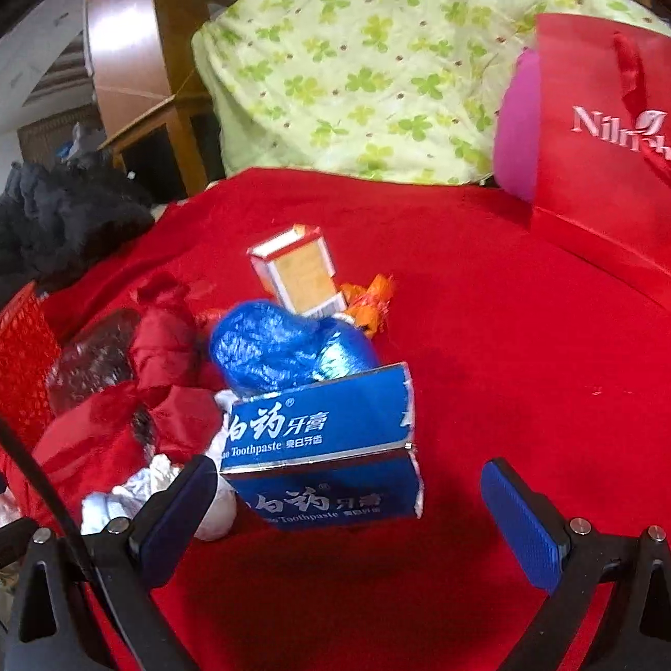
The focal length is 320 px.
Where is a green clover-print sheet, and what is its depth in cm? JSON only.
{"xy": [391, 101], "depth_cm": 69.4}
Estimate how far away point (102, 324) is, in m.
0.168
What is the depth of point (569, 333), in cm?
21.9
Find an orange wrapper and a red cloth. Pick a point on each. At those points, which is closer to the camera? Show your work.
Orange wrapper: at (368, 304), depth ≈ 24.3 cm
Red cloth: at (540, 362), depth ≈ 20.4 cm
Compare the depths: 20.4 < 24.3
Closer: red cloth
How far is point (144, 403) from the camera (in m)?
0.154
